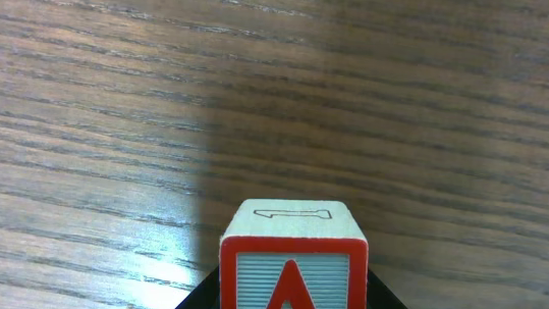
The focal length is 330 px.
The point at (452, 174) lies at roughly 9.2 cm from the camera.
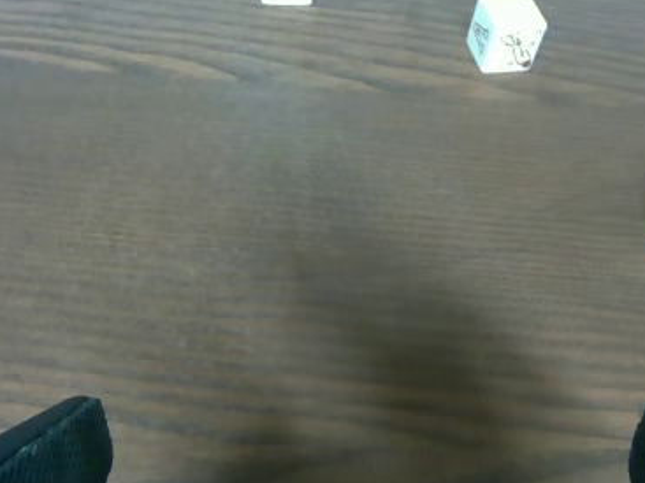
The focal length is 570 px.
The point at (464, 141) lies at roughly 27.8 cm from the camera.
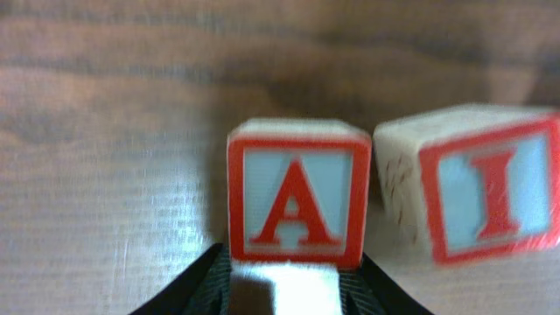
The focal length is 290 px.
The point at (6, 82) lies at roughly 8.5 cm from the camera.
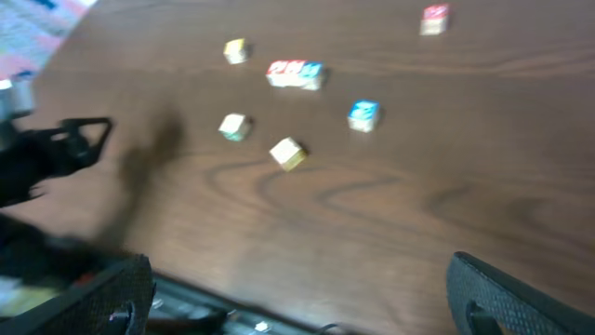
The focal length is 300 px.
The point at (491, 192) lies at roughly 35.8 cm from the camera.
